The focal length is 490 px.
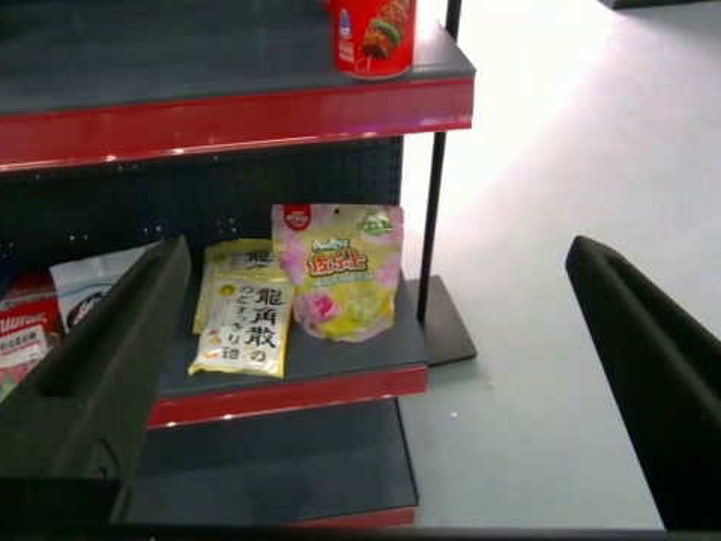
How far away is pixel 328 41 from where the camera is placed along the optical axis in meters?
0.45

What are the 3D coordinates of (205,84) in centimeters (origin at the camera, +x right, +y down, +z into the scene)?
(-12.2, -14.5, 38.2)

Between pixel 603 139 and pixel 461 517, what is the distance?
1.59 metres

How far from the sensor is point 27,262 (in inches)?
32.39

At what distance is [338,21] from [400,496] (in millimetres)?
883

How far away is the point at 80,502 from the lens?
0.06 metres

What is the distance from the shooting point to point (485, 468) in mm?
1111

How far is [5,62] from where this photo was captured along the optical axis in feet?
1.42

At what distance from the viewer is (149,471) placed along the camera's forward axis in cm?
98.0

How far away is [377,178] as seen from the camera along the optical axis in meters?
0.82

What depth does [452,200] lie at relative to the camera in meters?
1.73

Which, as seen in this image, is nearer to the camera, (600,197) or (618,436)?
(618,436)

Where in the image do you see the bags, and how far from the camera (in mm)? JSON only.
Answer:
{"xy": [340, 271], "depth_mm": 656}

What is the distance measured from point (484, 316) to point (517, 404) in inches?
10.80

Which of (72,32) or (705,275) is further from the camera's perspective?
(705,275)

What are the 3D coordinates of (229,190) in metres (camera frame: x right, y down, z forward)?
(-0.212, -0.128, 0.789)

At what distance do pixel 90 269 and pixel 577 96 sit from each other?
2121 mm

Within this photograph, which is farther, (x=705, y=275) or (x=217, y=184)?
(x=705, y=275)
